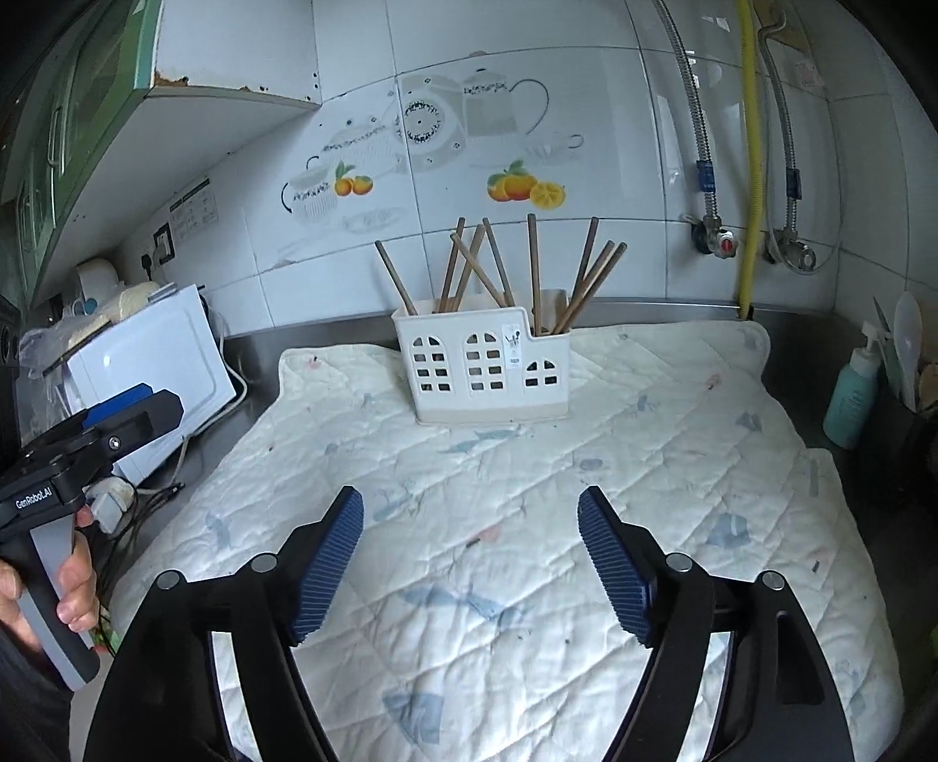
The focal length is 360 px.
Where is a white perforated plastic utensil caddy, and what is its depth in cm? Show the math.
Pixel: (476, 366)
Opposite edges: (404, 362), (568, 355)
Apparent size = sqrt((568 - 404)^2 + (362 - 355)^2) = 164 px
Physical size ≈ 18.6 cm
Depth = focal length * physical size / apparent size = 360 * 18.6 / 164 = 40.8 cm
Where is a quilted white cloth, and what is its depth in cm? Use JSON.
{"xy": [470, 636], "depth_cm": 21.2}
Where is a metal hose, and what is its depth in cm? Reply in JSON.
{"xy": [708, 162], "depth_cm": 28.7}
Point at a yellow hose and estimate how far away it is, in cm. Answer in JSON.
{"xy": [754, 228], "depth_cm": 31.8}
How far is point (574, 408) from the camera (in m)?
0.434
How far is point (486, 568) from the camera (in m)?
0.261
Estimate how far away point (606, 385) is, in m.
0.464
